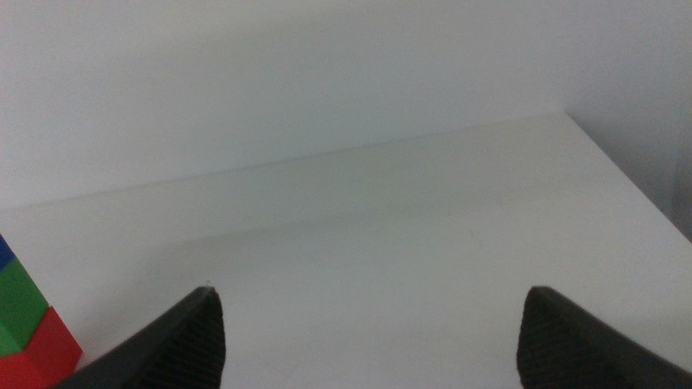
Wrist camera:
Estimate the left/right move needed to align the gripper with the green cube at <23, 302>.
Left: 23.3 cm.
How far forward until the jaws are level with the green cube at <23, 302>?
19.4 cm.
